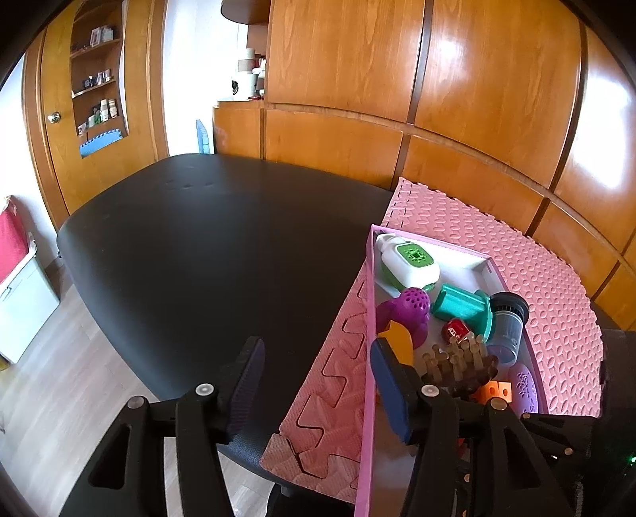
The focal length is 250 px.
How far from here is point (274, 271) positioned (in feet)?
0.95

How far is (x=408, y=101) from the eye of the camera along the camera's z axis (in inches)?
15.88

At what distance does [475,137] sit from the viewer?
0.39 m

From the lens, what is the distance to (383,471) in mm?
128

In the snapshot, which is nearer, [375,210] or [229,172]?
[375,210]

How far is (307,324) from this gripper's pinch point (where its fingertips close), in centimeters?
10.3

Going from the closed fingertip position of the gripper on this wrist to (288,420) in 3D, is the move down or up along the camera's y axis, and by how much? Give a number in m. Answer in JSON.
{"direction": "down", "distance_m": 0.069}

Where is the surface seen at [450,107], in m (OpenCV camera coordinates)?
(0.285, -0.362, 0.370)

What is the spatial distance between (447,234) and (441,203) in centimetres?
12.2

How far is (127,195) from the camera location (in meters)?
0.46

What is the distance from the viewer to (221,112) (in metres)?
0.63

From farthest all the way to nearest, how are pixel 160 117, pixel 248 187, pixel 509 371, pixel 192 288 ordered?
pixel 160 117 > pixel 248 187 > pixel 192 288 > pixel 509 371

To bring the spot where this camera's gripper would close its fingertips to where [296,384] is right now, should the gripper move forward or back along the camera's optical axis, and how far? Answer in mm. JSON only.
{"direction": "forward", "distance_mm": 53}

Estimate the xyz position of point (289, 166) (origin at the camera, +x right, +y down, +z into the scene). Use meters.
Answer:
(-0.071, -0.291, 0.592)

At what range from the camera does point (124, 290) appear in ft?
0.84

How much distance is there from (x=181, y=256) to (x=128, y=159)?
1.62 metres

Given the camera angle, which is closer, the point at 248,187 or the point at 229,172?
the point at 248,187

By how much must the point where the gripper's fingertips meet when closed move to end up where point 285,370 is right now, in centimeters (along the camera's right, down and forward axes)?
(-2.6, 4.3, 6.4)

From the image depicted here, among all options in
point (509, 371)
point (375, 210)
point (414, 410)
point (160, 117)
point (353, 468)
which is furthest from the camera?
point (160, 117)

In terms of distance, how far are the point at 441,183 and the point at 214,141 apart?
743mm

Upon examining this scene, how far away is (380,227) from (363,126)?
360mm

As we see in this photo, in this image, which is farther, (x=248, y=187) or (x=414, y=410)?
(x=248, y=187)

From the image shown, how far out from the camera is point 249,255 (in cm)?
31.1

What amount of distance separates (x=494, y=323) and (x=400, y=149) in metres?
0.45

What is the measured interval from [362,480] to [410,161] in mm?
582

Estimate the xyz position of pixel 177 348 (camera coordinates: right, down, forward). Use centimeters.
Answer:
(-13.8, 7.0, 20.7)

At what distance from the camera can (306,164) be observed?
61.2 cm
